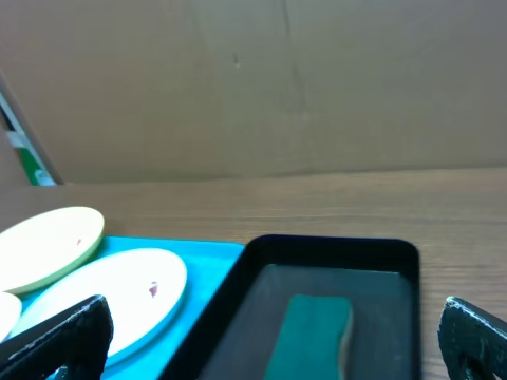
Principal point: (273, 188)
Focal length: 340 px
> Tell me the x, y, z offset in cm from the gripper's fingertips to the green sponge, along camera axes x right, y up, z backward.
2.7, -9.4, -16.5
